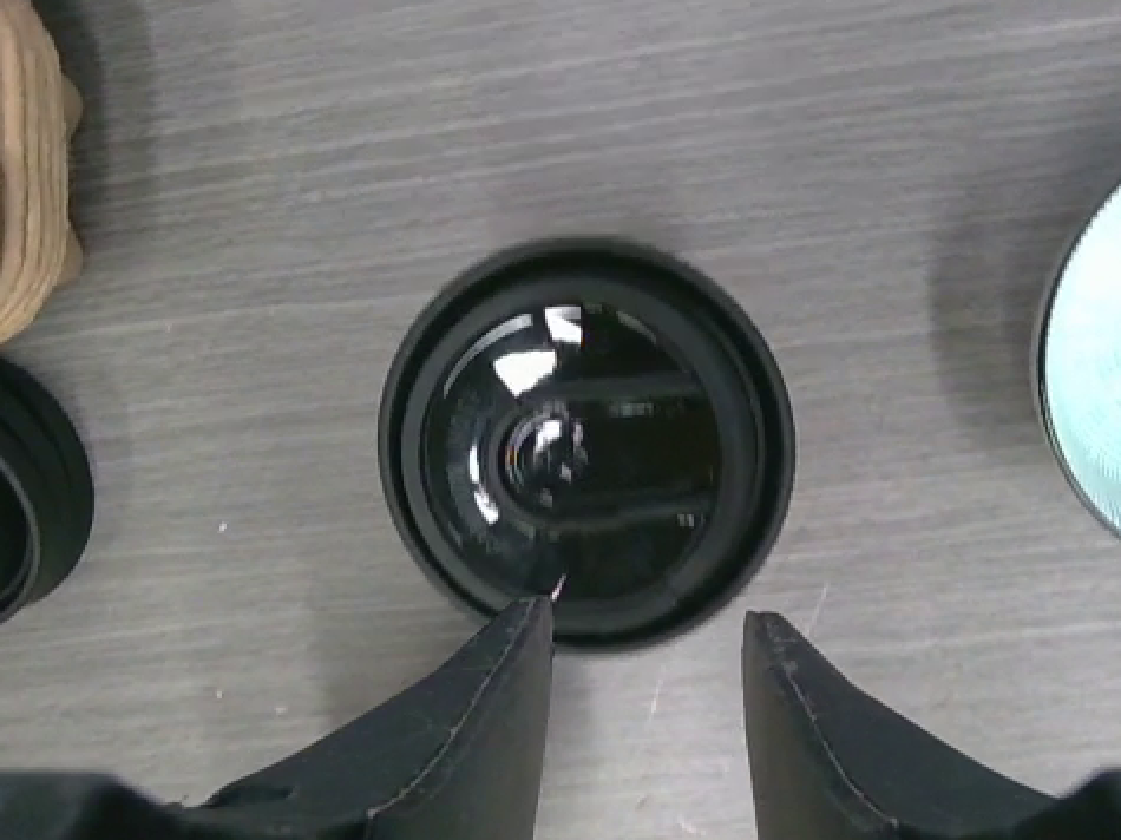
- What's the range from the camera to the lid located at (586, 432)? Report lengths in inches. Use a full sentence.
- The estimated depth of the lid located at (586, 432) from the camera is 7.1 in.
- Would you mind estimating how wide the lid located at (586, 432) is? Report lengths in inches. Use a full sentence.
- In reality, the lid located at (586, 432) is 3.3 in wide.
